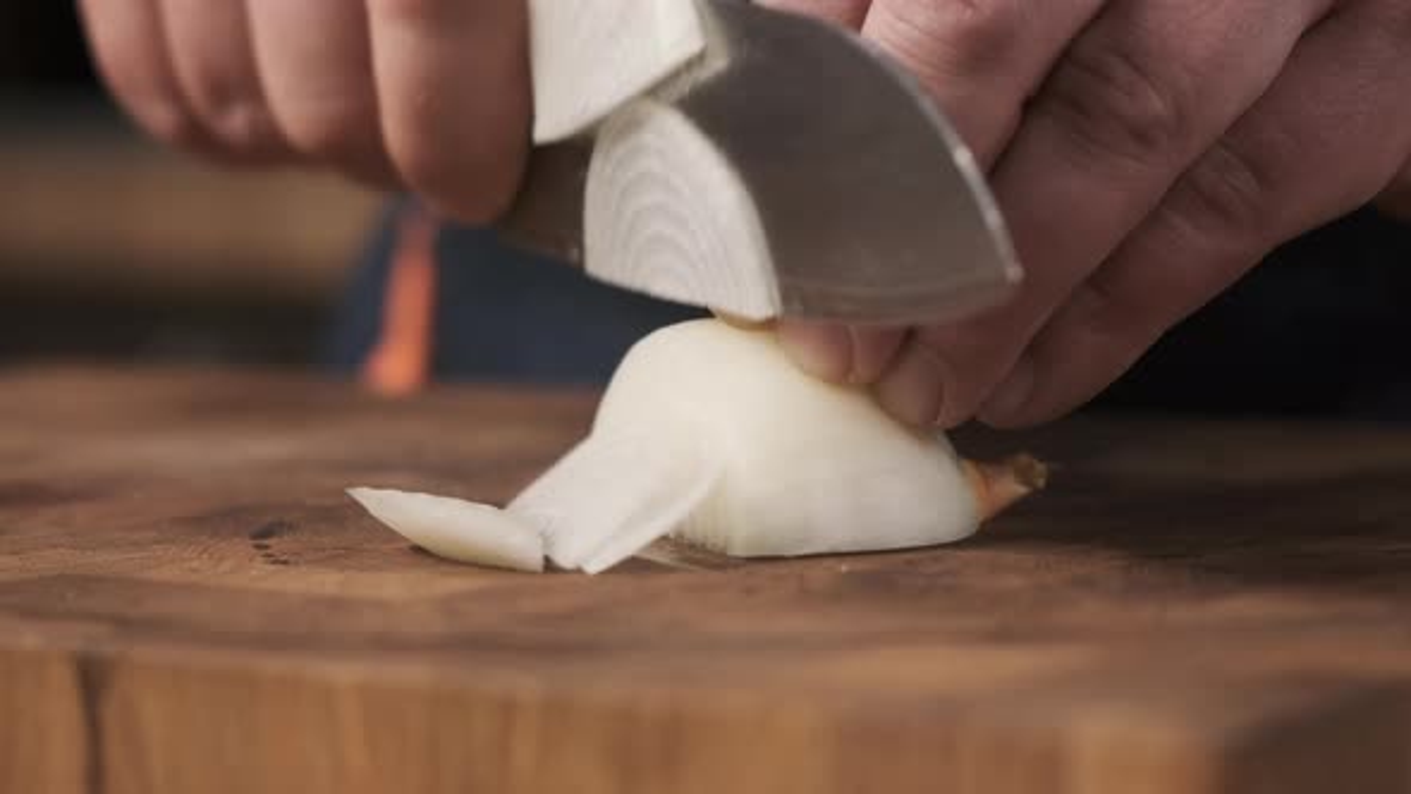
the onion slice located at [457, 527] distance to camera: 43.6 centimeters
